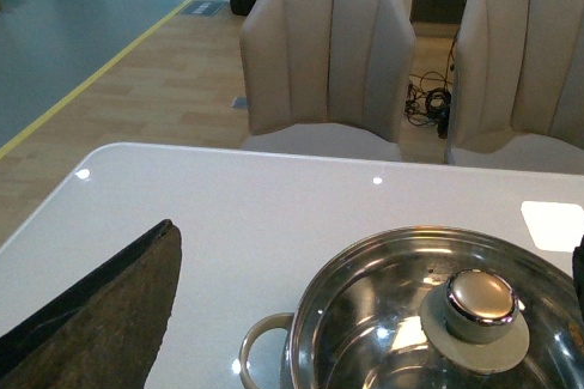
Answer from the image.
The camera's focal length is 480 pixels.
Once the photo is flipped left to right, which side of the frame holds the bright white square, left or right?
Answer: Left
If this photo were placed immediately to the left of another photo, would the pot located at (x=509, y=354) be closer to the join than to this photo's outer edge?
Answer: Yes
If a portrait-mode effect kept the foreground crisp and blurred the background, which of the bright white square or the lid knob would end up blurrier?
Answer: The bright white square
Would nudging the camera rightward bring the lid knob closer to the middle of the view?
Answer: Yes
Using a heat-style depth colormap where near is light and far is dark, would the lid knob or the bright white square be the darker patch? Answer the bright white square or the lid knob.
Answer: The bright white square
